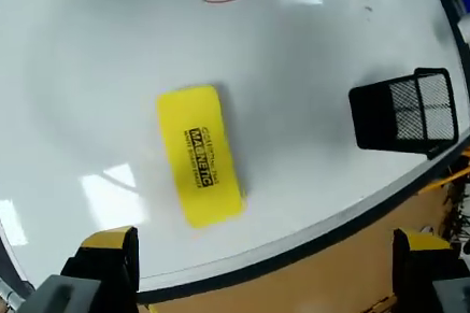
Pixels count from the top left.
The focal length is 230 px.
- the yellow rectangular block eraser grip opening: 0.047 m
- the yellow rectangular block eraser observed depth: 0.165 m
